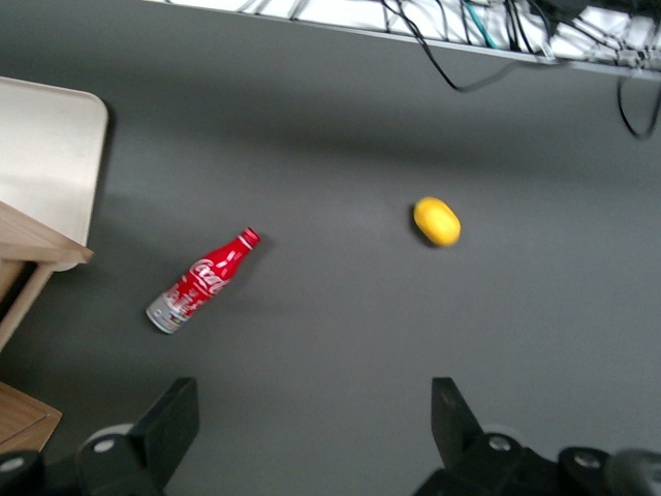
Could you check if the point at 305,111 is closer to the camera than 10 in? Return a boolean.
False
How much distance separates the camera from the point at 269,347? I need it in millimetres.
618 mm.
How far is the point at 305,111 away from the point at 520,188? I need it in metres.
0.378 m.
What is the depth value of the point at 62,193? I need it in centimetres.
59.0 cm.
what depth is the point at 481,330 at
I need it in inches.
25.8 in.
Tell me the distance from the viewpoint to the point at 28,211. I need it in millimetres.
585 mm.
